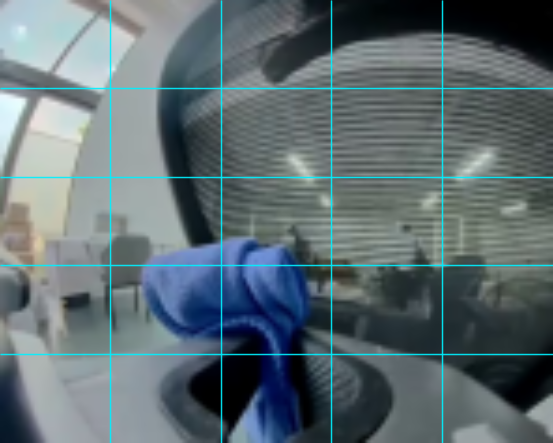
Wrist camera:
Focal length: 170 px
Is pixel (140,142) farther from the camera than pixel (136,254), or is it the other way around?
Pixel (140,142)
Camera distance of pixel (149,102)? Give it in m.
2.17 metres
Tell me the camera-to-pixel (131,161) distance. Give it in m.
2.07 metres
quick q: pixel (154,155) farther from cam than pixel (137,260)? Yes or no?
Yes
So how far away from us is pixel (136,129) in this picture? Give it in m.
2.10 metres
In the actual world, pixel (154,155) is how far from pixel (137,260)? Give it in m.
1.90 metres
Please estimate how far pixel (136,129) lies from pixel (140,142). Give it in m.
0.22 metres
